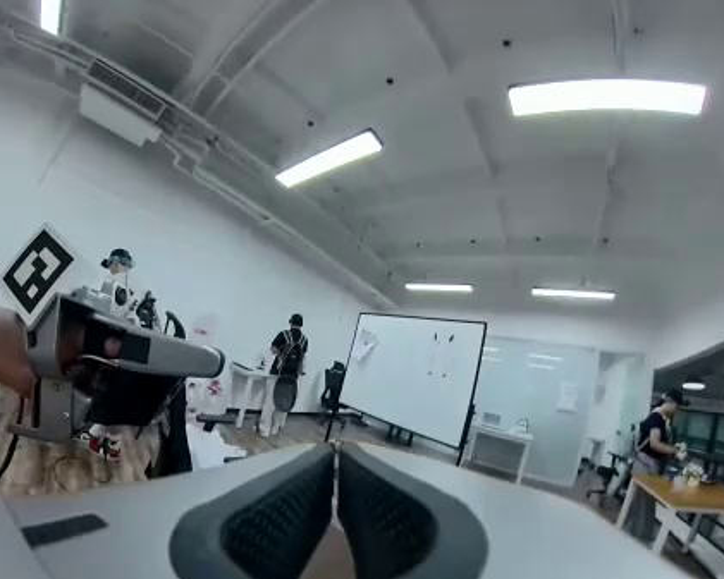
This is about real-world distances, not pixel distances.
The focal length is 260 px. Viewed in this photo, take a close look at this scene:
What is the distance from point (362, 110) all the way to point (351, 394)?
2.845 m

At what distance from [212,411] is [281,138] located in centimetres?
342.4

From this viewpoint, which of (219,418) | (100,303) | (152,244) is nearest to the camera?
(100,303)

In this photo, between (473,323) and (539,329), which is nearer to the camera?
(473,323)

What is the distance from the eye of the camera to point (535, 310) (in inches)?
168.95

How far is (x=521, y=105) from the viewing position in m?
1.259

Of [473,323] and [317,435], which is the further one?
[317,435]

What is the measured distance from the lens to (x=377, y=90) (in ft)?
7.322

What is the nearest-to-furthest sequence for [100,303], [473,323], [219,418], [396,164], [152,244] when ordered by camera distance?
[100,303] → [219,418] → [473,323] → [152,244] → [396,164]

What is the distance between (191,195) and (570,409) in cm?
636.5

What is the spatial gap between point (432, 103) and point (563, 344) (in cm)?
412.2

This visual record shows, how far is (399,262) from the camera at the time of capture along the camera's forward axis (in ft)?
17.452

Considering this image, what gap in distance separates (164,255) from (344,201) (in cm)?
278.8

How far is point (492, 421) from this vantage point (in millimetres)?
3527

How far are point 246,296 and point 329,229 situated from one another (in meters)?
1.853

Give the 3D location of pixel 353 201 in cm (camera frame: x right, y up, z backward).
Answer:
(-12.6, 143.0, -416.3)

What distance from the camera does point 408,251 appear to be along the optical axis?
5225mm

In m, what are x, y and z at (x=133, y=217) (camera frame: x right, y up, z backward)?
(-2.552, 0.895, -2.289)

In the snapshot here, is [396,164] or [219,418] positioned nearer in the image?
[219,418]

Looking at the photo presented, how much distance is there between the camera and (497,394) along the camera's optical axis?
4080 millimetres

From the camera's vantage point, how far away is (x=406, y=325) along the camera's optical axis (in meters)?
2.147

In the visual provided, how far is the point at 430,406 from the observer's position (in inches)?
69.10

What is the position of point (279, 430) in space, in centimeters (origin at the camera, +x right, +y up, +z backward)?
(-114.4, -197.7, -320.3)
